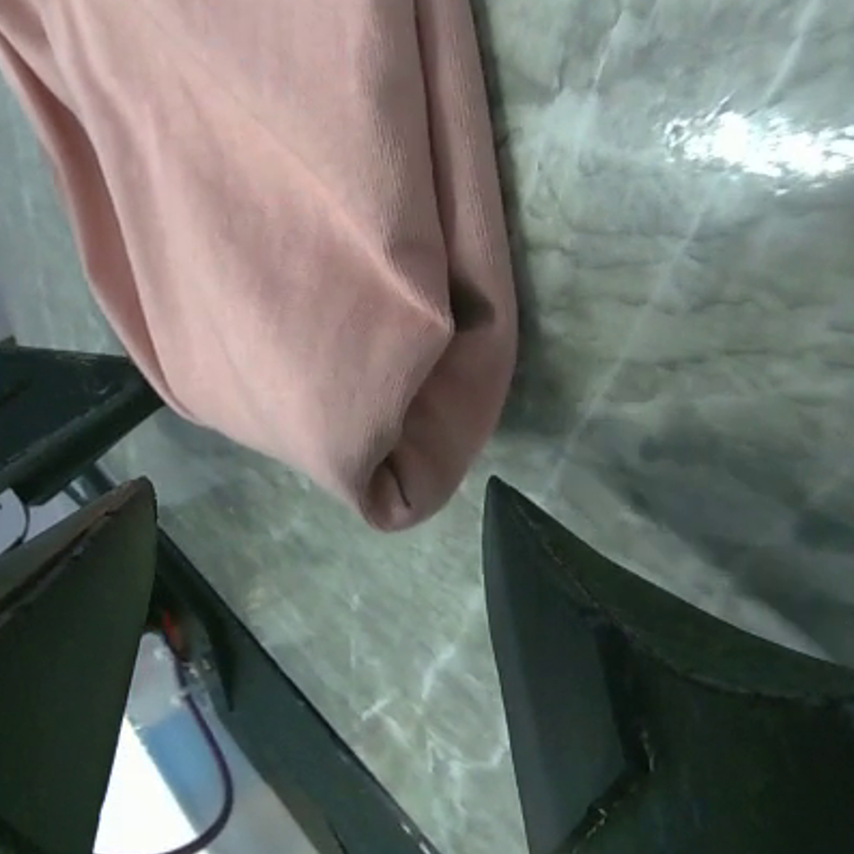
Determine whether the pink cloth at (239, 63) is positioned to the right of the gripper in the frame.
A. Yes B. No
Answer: B.
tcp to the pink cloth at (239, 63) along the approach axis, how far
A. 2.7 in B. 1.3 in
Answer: A.
